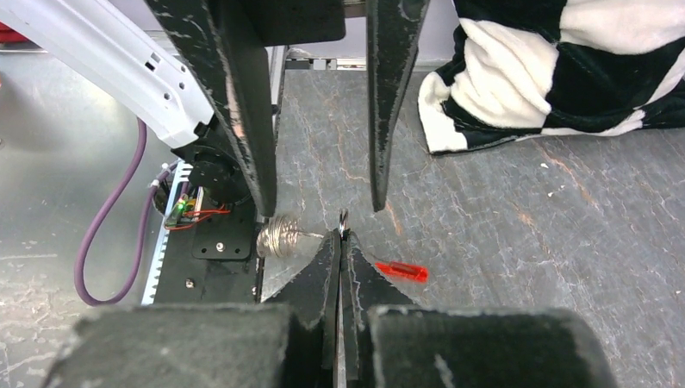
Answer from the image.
depth of pixel (619, 139)
=> 54.9 cm
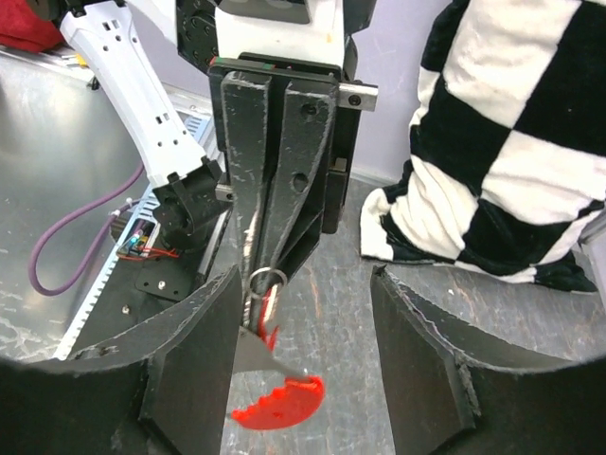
depth of pixel (222, 384)
=> 11.8 cm
